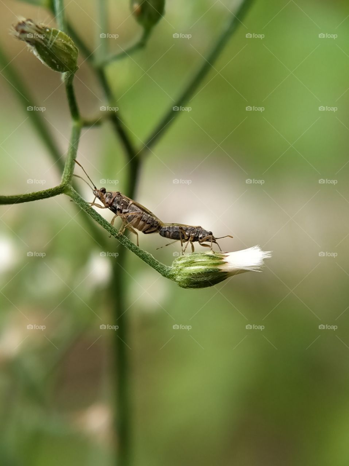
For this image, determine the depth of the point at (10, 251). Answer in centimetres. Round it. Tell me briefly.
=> Its depth is about 5 cm.
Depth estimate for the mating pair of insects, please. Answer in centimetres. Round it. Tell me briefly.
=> Close to 4 cm.
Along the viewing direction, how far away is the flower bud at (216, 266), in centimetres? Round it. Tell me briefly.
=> 3 cm from the camera.
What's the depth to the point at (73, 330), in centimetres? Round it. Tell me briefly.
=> It's 5 cm away.
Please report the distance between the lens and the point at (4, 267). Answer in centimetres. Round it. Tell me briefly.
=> It's about 5 cm away.
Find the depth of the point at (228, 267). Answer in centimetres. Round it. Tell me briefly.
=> That's 3 cm.
